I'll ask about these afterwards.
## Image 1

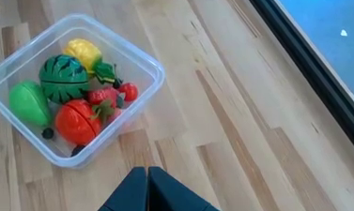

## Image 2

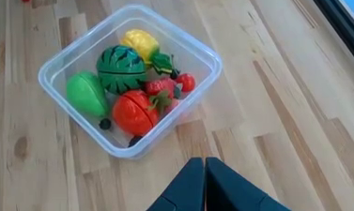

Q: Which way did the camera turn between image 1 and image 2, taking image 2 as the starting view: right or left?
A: right
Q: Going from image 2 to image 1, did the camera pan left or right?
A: right
